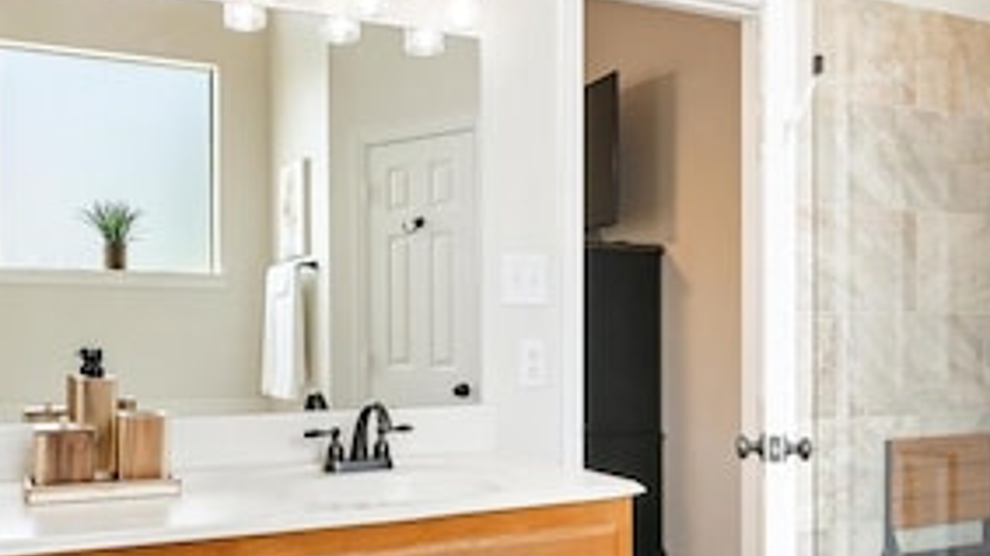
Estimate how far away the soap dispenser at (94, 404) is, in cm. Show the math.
Edges: (94, 346), (94, 477)
Physical size ≈ 24.3 cm
Apparent size = 477 − 346 = 131 px
Focal length ≈ 1020 px
Distance from the camera = focal length × physical size / apparent size = 1020 × 24.3 / 131 = 189.2 cm
